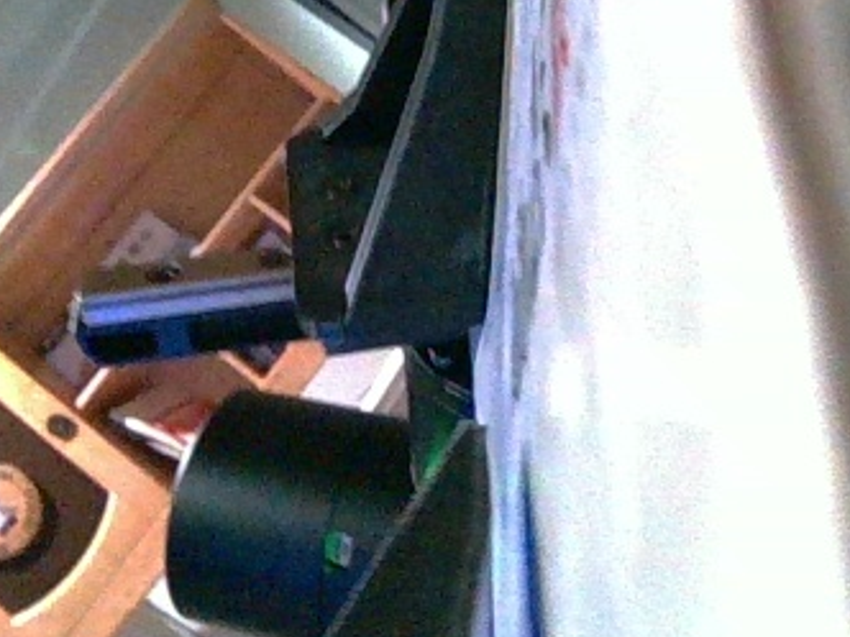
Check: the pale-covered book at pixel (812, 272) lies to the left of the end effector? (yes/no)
No
